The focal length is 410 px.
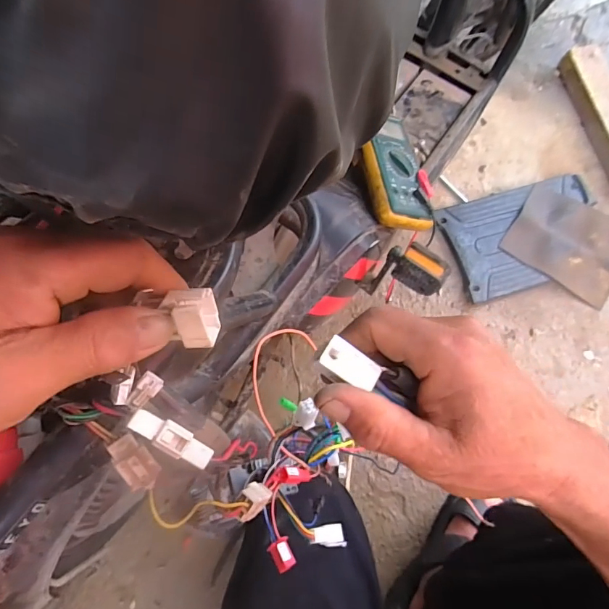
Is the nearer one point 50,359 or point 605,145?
point 50,359

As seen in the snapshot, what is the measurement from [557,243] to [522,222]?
0.269 ft

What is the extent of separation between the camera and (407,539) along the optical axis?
716 millimetres

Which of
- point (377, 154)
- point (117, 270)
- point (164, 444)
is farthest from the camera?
point (377, 154)

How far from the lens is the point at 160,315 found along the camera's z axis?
0.599 ft

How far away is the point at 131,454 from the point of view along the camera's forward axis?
219 mm

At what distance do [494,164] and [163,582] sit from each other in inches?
42.62

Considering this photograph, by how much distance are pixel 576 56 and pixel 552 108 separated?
131 millimetres

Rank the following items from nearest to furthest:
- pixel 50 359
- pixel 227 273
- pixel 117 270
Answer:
pixel 50 359, pixel 117 270, pixel 227 273

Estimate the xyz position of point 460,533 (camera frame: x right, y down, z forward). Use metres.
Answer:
(0.247, 0.364, 0.657)

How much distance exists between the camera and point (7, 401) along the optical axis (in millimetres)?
143

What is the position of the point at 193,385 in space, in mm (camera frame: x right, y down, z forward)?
(-84, 61, 314)

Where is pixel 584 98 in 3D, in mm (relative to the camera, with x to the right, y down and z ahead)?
(673, -495, 995)

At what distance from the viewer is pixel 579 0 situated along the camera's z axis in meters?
1.13

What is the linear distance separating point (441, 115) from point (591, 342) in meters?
0.54

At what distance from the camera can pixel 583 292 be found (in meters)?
0.85

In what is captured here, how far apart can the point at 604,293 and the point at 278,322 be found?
2.570 feet

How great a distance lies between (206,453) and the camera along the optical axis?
0.665ft

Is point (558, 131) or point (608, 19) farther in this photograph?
point (608, 19)

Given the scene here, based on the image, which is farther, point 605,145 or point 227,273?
point 605,145

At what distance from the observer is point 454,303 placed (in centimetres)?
84.9

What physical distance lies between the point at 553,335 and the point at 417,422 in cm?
78.4

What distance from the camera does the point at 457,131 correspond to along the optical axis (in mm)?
659
